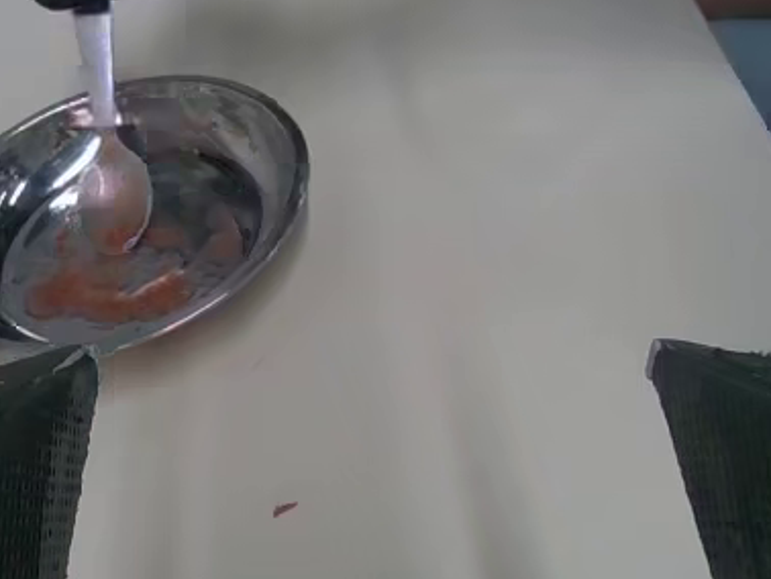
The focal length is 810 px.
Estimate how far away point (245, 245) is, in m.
0.273
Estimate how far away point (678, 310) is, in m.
0.231
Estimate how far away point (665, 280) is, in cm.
23.9
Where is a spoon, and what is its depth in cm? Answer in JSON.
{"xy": [117, 182], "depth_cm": 30.8}
